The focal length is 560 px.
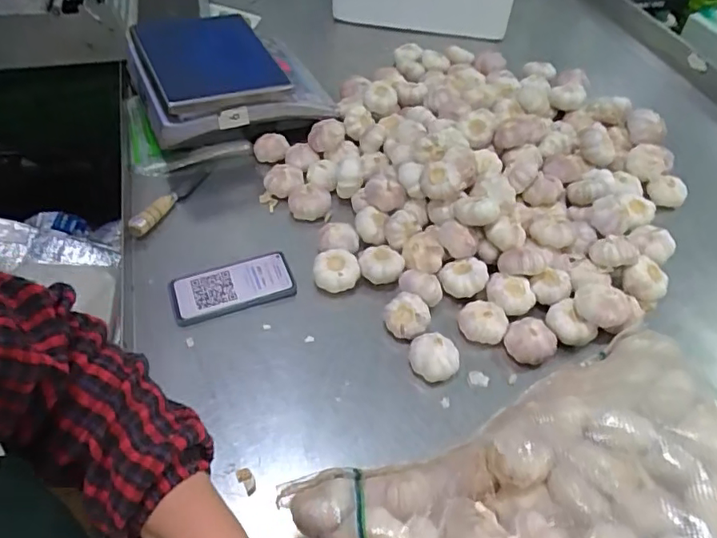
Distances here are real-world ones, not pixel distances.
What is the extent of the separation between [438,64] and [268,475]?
788 millimetres

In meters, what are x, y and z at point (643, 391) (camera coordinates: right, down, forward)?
(0.282, 0.121, 0.562)

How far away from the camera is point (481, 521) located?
471 millimetres

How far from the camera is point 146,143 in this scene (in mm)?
899

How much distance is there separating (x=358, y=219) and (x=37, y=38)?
679mm

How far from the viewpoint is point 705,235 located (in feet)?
2.743

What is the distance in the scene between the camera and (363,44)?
1.181 metres

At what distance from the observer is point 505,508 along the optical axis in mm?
527

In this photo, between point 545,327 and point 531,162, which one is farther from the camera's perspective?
point 531,162

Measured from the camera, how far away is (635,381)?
57.0 cm

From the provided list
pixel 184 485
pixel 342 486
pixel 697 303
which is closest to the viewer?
pixel 184 485

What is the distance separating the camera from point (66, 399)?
0.354 meters

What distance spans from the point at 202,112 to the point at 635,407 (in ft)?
2.242

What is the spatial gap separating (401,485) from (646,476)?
22.0cm

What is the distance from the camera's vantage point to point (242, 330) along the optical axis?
2.320 feet

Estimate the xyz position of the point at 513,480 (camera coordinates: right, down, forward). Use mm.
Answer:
(145, 198, 528)

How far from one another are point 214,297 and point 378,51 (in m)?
0.729

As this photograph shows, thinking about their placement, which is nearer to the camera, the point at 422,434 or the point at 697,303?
the point at 422,434

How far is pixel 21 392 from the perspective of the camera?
0.318 metres

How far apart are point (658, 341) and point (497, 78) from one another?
1.860 feet

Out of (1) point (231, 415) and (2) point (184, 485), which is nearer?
(2) point (184, 485)

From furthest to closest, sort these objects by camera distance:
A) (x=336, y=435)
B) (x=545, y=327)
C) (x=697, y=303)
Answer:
(x=697, y=303) → (x=545, y=327) → (x=336, y=435)

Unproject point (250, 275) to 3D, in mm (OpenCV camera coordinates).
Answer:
(-146, 8, 750)
